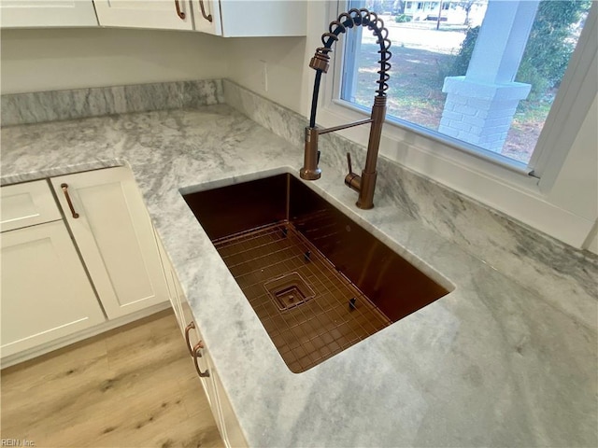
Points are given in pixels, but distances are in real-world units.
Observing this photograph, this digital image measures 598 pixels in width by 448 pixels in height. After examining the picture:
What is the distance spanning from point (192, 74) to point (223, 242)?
122cm

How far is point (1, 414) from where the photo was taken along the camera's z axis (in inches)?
53.9

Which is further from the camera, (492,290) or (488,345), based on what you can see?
(492,290)

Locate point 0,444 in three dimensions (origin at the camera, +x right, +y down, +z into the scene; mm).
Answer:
(-1126, 833, 1272)

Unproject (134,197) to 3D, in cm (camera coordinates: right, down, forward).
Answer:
(-68, -11, 140)

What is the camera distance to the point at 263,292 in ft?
3.24

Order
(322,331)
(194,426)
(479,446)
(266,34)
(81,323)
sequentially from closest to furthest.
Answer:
(479,446), (322,331), (266,34), (194,426), (81,323)

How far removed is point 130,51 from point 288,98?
36.4 inches

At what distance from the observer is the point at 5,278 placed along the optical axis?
4.31 ft

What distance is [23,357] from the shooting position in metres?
1.58

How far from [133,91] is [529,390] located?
2.02 m

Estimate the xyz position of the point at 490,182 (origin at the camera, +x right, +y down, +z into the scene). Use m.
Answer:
(0.44, -0.09, 0.77)

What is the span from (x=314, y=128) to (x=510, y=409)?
64cm

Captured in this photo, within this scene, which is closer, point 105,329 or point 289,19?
point 289,19

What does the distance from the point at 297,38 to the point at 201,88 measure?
892mm

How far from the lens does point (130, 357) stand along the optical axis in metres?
1.59

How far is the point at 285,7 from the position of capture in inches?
44.1

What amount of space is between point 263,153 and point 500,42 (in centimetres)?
86

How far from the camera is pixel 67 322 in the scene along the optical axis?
154 centimetres

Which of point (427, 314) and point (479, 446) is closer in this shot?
point (479, 446)

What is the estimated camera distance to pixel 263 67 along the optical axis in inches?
62.7

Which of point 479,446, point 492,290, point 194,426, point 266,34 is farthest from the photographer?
point 194,426

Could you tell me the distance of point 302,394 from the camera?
53 cm
